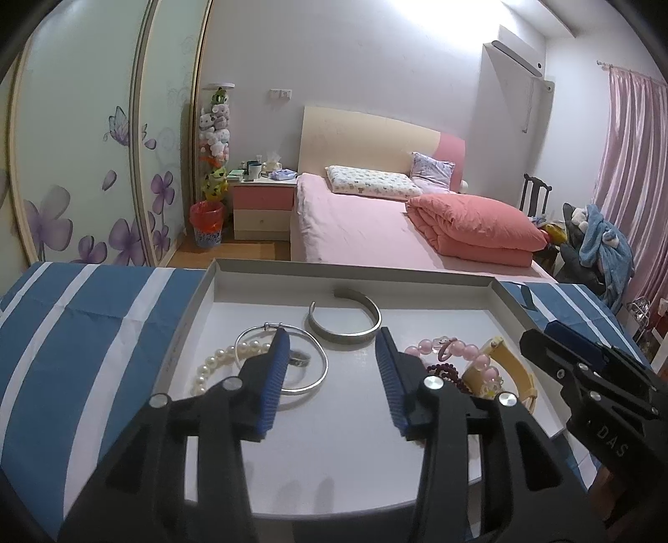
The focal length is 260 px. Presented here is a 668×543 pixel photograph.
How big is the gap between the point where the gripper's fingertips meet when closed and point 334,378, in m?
0.064

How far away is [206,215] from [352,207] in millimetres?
991

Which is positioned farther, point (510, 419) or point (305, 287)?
point (305, 287)

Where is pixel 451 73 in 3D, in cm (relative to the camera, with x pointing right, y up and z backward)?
(106.2, 178.7, -160.0)

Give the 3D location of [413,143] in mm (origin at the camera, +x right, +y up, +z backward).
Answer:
(673, 1080, -1890)

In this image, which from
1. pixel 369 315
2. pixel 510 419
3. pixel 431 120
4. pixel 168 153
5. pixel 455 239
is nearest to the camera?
pixel 510 419

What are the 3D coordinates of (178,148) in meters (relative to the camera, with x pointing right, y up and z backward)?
(-1.105, 0.887, -1.426)

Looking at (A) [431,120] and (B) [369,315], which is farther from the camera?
(A) [431,120]

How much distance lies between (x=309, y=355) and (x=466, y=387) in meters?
0.129

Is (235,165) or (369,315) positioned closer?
(369,315)

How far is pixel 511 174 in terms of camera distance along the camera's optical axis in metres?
2.206

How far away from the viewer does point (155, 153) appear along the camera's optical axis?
1.115 m

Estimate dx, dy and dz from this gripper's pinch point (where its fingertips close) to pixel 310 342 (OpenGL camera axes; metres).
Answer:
(-0.018, -0.022, -0.073)

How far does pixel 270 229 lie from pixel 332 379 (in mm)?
1763

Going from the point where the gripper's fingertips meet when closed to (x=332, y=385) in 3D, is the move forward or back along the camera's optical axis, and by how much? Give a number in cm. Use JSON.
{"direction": "forward", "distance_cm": 4.1}

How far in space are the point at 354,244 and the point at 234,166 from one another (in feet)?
4.408

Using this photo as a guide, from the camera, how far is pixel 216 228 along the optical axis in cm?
165.8

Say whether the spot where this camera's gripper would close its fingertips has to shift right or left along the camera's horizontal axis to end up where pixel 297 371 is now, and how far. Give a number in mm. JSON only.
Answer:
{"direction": "left", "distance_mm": 26}

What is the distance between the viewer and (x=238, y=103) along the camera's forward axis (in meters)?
1.572

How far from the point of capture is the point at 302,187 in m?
1.671

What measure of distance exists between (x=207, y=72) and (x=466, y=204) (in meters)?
2.053

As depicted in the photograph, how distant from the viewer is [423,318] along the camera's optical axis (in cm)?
24.8

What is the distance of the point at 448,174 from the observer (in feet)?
6.435

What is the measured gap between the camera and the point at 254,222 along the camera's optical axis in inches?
70.43

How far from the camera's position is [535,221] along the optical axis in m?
1.817

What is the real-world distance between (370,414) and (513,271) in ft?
4.311

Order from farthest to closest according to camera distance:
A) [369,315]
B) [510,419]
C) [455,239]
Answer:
1. [455,239]
2. [369,315]
3. [510,419]
